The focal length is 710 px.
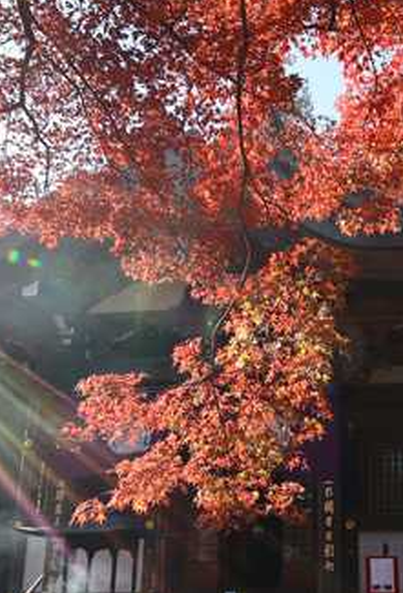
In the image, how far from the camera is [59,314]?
38.4ft

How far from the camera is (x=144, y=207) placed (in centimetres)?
897

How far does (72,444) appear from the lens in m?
10.7

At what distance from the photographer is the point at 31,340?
457 inches

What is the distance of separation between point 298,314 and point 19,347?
19.4ft

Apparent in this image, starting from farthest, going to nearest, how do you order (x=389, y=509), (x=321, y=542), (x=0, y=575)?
(x=0, y=575), (x=389, y=509), (x=321, y=542)

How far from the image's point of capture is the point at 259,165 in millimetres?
8392

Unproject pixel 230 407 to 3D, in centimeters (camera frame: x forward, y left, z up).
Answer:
(723, -30, -115)

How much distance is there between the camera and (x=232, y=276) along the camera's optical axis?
33.3ft

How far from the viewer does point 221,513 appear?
719 cm

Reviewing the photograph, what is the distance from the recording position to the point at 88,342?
11.7m

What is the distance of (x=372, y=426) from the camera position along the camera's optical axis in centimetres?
1134

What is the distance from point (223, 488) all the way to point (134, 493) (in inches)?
45.7

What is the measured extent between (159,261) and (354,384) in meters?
3.74

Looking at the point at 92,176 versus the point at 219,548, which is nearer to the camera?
the point at 92,176

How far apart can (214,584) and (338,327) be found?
16.3 feet

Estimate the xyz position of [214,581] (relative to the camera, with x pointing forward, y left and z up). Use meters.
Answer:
(11.34, -0.21, -4.68)

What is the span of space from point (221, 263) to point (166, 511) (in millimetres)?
4833

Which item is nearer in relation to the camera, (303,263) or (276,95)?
(276,95)

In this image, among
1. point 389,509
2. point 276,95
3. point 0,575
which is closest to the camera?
point 276,95

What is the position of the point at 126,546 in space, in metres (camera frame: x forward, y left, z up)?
(6.50, 0.71, -2.35)

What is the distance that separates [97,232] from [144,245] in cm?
63

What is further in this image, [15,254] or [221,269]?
[15,254]
